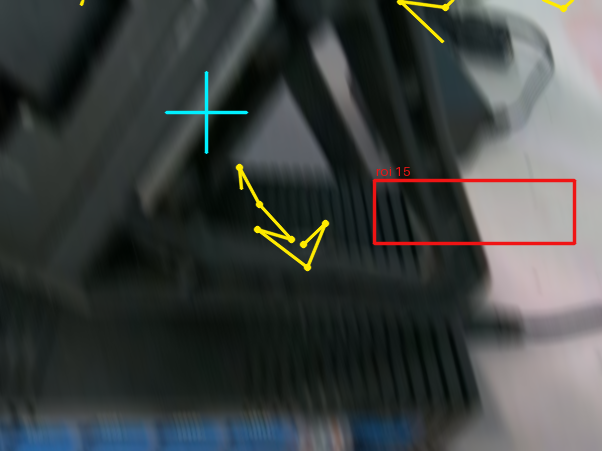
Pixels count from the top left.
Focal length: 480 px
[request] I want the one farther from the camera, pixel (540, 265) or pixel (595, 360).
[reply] pixel (540, 265)
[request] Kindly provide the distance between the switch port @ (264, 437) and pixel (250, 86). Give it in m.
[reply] 0.073
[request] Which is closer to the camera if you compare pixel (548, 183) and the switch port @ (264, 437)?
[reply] switch port @ (264, 437)
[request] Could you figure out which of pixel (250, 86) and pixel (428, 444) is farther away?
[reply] pixel (428, 444)
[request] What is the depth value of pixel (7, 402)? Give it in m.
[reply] 0.089
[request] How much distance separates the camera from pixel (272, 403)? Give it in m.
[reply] 0.096
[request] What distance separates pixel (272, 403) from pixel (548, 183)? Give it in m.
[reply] 0.151
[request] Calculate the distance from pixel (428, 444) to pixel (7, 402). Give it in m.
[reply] 0.093
